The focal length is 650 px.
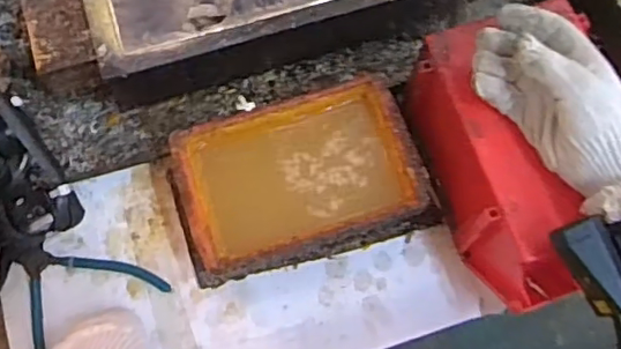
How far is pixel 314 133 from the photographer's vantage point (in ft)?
1.91

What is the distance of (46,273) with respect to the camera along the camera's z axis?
0.59 m

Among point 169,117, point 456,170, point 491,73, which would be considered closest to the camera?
point 491,73

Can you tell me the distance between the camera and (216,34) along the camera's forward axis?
1.903 ft

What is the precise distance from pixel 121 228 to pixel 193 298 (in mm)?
97

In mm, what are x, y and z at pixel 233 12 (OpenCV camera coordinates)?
(-70, -148, 589)

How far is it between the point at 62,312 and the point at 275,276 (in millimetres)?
194

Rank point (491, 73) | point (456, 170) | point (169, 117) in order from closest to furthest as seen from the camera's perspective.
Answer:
point (491, 73) → point (456, 170) → point (169, 117)

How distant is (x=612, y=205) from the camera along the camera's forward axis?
0.46 metres

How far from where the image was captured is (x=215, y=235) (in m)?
0.55

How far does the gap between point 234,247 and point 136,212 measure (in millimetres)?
111

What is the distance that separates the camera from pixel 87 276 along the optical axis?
0.60 m

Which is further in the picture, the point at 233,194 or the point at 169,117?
the point at 169,117

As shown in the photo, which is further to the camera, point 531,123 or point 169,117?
point 169,117

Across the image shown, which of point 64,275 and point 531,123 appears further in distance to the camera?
point 64,275

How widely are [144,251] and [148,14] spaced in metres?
0.22

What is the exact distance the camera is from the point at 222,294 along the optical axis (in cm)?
59.4

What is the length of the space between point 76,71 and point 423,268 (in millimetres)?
369

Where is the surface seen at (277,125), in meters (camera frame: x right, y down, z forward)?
(-0.030, -0.044, 0.585)

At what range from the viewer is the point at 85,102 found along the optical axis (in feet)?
2.13

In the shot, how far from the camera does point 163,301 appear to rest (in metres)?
0.59

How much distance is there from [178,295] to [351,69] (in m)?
0.28

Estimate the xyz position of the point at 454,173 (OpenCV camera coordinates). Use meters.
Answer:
(0.128, -0.001, 0.577)
